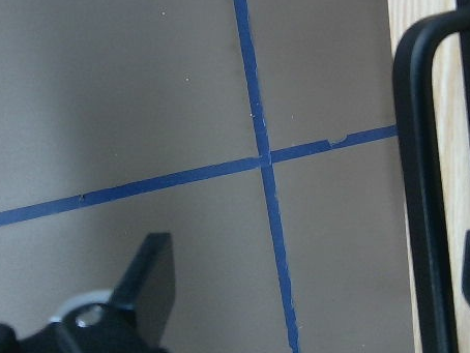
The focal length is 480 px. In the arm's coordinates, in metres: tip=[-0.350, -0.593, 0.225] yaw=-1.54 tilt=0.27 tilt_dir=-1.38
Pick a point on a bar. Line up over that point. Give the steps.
Bar: pixel (416, 190)
Going straight down, the gripper lands at: (226, 132)
Gap right in the picture ≈ 0.025 m
Gap up in the picture ≈ 0.022 m (measured parallel to the ground, though from here the point appears below the landing spot)
Picture right, in the arm's axes = (cos(yaw), sin(yaw)) = (cos(-1.54), sin(-1.54)) = (0.031, -1.000)
Picture up, in the arm's axes = (-sin(yaw), cos(yaw)) = (1.000, 0.031)
Move = gap right · picture right + gap up · picture up = 0.025 · (0.031, -1.000) + 0.022 · (1.000, 0.031) = (0.023, -0.024) m
Goal = tip + move = (-0.350, -0.593) + (0.023, -0.024) = (-0.327, -0.617) m
Length of the move = √(0.023² + (-0.024)²) = 0.033 m
Lined up before the move (within 0.02 m)? 0.033 ≥ 0.02, so no
